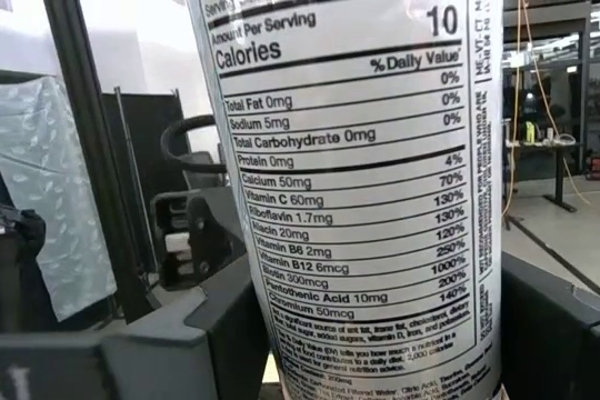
Query: Check the wrist cam and decide if the hand goes up or down to aim at the can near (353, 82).
Result: up
Query: For the can, what's the left/right correction for the gripper, in centimeters? Number only. Positive means right.
Result: -1.0
